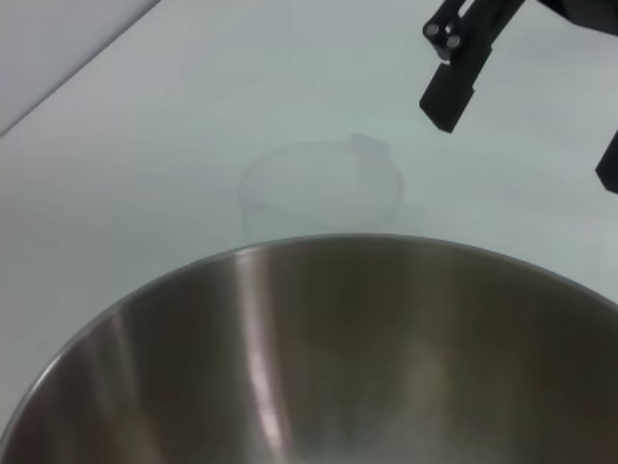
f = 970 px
Looking at the empty grain cup located at (322, 194) and point (410, 98), the one further back is point (410, 98).
Looking at point (82, 170) and point (418, 421), the one further back is point (82, 170).
Seen from the camera, point (487, 189) lies at a depth of 552 mm.
Point (24, 224) sits 530 mm from the camera.
The distance between the lens and point (484, 130) is 603 mm.
Point (505, 197) sits 546 mm from the camera.
Straight-line distance, the empty grain cup located at (322, 194) to point (487, 189): 92 mm.
